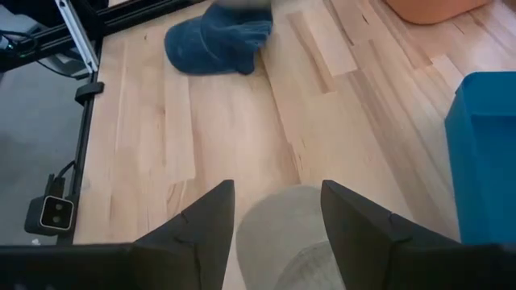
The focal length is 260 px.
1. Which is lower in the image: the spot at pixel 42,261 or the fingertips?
The spot at pixel 42,261.
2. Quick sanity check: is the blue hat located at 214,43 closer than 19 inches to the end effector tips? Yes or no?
Yes.
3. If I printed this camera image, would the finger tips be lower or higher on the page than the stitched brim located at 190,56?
Lower.
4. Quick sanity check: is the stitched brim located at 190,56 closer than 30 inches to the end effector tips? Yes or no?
Yes.
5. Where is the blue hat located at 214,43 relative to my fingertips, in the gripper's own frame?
3.2 inches left, 2.6 inches up, 14.4 inches forward.
